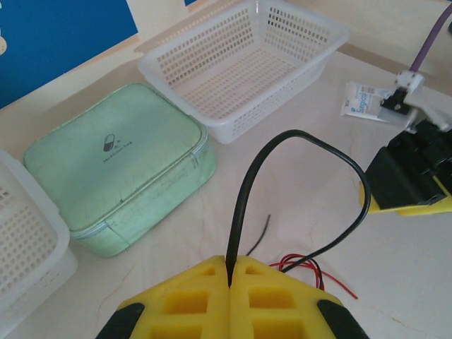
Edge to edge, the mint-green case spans 0.231 m.
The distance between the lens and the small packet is 0.545 m.
